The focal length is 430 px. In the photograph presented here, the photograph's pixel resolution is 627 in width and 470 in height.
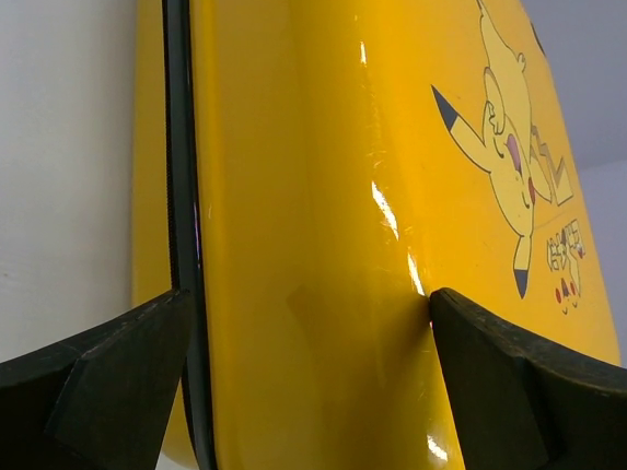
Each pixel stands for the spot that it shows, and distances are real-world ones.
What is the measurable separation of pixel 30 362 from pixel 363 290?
85 millimetres

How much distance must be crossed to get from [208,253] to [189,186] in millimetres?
26

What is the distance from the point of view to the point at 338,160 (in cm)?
13.8

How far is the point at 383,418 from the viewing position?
0.12 metres

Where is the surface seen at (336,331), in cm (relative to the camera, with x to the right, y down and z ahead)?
(0.7, 2.9, 12.9)

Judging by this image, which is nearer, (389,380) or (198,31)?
(389,380)

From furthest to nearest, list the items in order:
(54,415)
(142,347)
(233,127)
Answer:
(233,127)
(142,347)
(54,415)

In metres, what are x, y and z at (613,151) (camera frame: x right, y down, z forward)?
(0.605, -0.169, 0.845)

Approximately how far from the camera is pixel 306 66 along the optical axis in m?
0.15

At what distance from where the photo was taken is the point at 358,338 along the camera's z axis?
0.13 m

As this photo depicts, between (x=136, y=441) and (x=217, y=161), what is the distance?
0.10m

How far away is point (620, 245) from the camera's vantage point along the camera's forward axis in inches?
31.91

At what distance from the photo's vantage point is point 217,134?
16.1cm

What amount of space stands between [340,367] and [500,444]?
0.164 feet

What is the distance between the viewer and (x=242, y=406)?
0.466ft

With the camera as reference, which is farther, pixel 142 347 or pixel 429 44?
pixel 429 44

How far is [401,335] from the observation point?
0.13m

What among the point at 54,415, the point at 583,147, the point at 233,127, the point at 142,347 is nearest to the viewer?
the point at 54,415

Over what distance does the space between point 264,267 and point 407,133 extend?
0.222 ft

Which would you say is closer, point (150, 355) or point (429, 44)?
point (150, 355)

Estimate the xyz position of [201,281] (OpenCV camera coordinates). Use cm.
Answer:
(-4.0, 1.6, 15.3)

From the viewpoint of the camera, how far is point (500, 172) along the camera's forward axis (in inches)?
8.67

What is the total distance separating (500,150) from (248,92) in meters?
0.14
